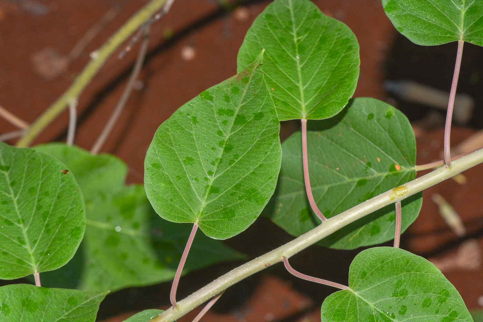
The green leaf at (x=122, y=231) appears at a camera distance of 8.7 in.
